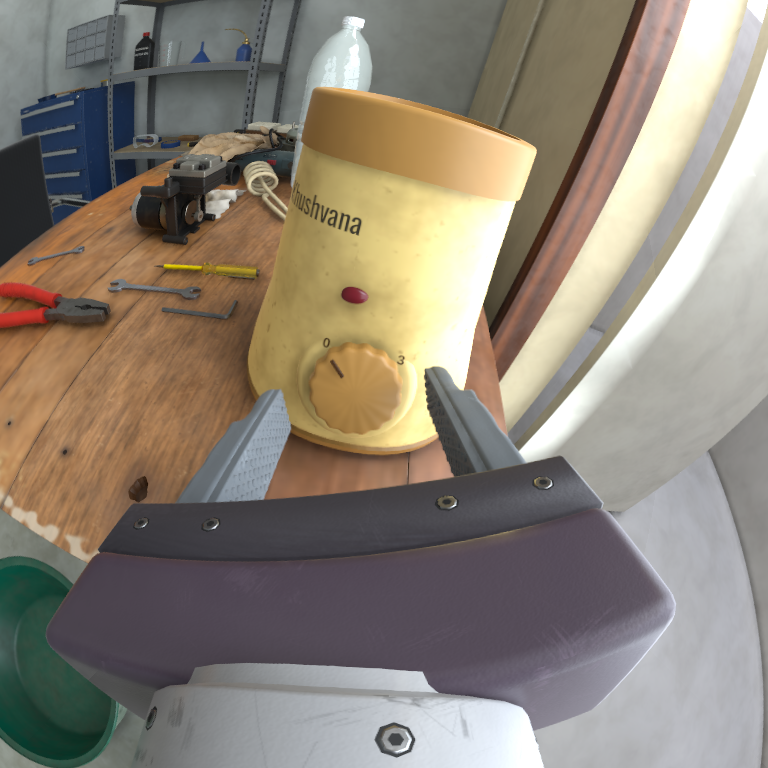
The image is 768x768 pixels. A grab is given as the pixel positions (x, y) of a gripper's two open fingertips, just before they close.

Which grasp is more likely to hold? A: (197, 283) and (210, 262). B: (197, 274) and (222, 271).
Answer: A

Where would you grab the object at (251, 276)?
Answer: [[231, 289], [243, 263]]

